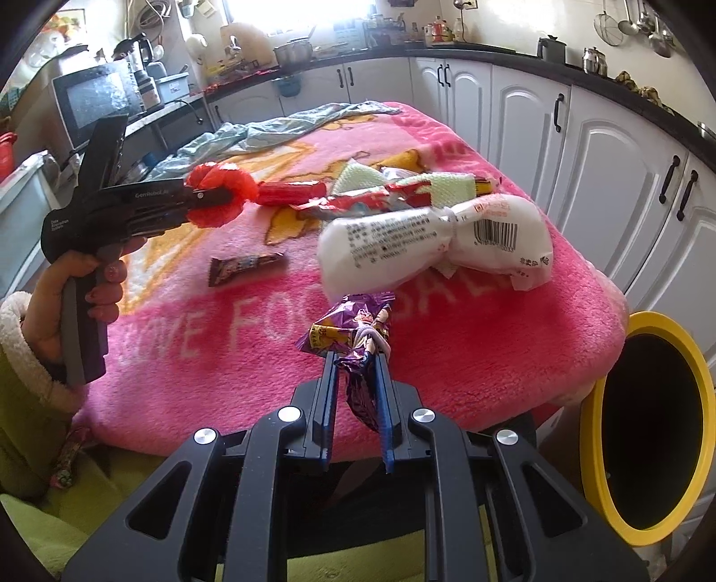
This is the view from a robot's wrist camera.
Which one's further back, the spot at pixel (225, 211) or the spot at pixel (385, 406)? That would be the spot at pixel (225, 211).
depth from camera for the spot at pixel (311, 183)
Measure in m. Its depth is about 0.291 m.
Is the spot at pixel (380, 108) at a shallower depth than the spot at pixel (133, 325)? (yes/no) No
The spot at pixel (455, 156) or the spot at pixel (440, 414), farther from camera? The spot at pixel (455, 156) is farther.
What is the true 3D distance from the spot at pixel (225, 211) to the spot at pixel (380, 108)? Measure in m. My estimate is 0.573 m.
Give an estimate of the distance between the spot at pixel (455, 156) and the spot at pixel (311, 183). Measure in m. Straight line: 0.215 m.
